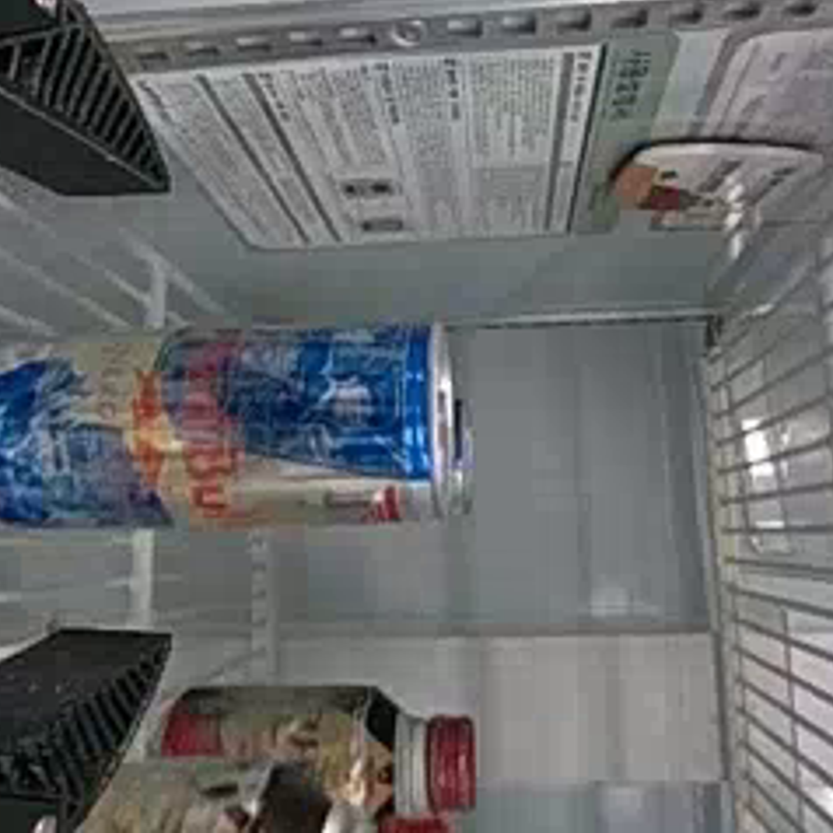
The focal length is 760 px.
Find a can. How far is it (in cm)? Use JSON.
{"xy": [201, 428], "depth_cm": 18.0}
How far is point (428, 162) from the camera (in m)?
0.272
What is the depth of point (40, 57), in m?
0.124
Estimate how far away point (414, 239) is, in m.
0.343
